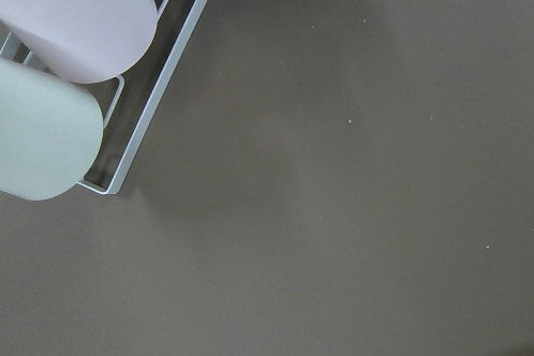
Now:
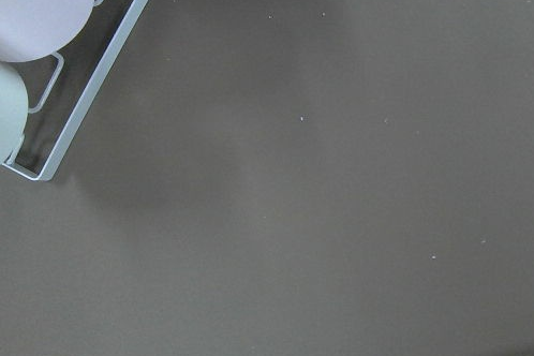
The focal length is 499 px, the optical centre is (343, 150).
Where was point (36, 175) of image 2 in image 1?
[105, 189]
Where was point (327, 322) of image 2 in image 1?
[387, 315]
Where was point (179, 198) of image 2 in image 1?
[238, 204]
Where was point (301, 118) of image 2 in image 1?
[350, 121]
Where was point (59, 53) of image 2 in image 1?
[122, 75]
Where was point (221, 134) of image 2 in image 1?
[274, 141]
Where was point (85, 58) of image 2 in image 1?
[142, 80]
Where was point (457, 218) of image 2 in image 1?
[507, 208]
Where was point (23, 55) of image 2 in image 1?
[96, 76]
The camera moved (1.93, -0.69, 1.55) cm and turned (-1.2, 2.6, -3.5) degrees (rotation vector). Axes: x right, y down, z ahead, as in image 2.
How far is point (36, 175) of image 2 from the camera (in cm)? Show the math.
Match in image 1: (105, 189)
Lens distortion: small
Without the rotation = (105, 189) rotated by (1.2, -2.6, 3.5) degrees = (75, 164)
Disparity in x = 75 − 36 = 39 px
Pixels from centre = 75 − 343 = -268 px
Depth = (focal length × move right − pixels from centre × move ahead) ÷ disparity = (499 × 1.93 − (-268) × 1.55) ÷ 39 = (963.07 − (-415.4)) ÷ 39 = 1378.47 ÷ 39 = 35.3 cm
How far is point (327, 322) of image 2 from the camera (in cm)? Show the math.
Match in image 1: (387, 315)
Lens distortion: small
Without the rotation = (387, 315) rotated by (1.2, -2.6, 3.5) degrees = (354, 305)
Disparity in x = 354 − 327 = 27 px
Pixels from centre = 354 − 343 = 11 px
Depth = (focal length × move right − pixels from centre × move ahead) ÷ disparity = (499 × 1.93 − 11 × 1.55) ÷ 27 = (963.07 − 17.05) ÷ 27 = 946.02 ÷ 27 = 35.0 cm
